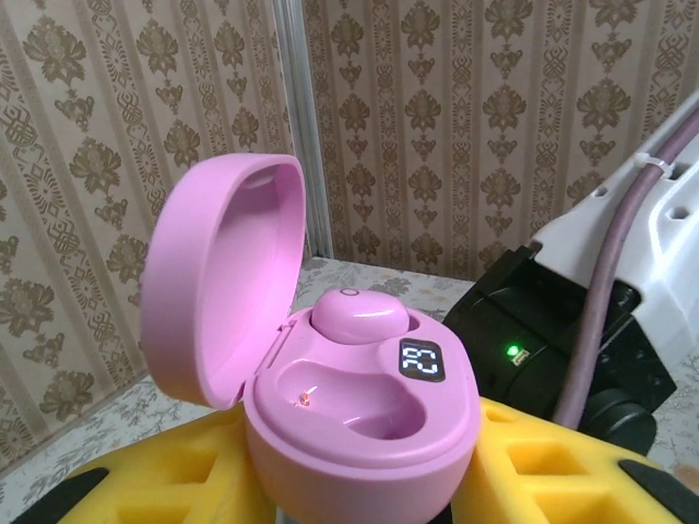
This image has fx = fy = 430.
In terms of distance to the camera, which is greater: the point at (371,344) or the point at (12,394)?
The point at (12,394).
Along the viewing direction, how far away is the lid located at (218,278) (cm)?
7.6 cm.
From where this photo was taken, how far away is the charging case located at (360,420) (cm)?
7.0 cm.
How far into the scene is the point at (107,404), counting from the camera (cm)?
56.9 cm.
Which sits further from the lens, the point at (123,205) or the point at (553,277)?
The point at (123,205).
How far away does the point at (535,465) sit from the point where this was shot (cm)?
6.8 cm.
